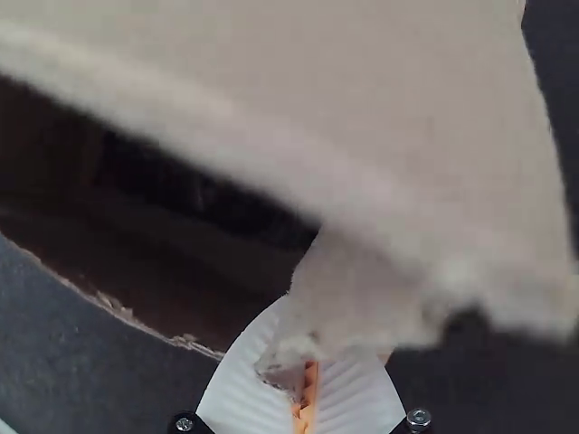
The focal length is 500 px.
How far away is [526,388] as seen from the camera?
205mm

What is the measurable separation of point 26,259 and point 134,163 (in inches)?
3.96

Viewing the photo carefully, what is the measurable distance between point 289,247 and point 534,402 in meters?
0.14

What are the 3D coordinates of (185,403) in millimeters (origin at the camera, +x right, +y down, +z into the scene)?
(-59, 94, 245)

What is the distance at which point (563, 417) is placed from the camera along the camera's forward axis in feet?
0.66

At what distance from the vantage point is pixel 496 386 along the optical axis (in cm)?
20.9

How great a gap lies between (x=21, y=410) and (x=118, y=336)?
0.421ft

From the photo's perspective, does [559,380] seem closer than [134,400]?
Yes

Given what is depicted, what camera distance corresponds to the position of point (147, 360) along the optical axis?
0.811 feet

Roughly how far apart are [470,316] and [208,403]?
13.5 cm

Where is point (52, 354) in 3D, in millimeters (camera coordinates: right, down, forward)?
(-150, 79, 264)

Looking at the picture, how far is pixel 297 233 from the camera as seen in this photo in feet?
0.73

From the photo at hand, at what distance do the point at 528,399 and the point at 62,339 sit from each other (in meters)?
0.26

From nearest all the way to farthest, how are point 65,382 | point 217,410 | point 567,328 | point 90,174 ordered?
point 217,410 → point 567,328 → point 90,174 → point 65,382

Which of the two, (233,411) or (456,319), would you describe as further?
(456,319)

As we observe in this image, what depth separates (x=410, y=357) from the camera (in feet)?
0.71

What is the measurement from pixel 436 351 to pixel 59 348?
0.21 meters

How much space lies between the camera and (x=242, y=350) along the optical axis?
135 mm

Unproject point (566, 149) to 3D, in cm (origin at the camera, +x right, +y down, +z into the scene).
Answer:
(12.1, -3.5, 19.0)

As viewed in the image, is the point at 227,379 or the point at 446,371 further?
the point at 446,371

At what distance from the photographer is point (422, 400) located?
0.711ft

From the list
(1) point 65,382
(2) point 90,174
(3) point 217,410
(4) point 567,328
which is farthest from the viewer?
(1) point 65,382

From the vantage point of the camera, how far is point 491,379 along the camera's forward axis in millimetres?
209
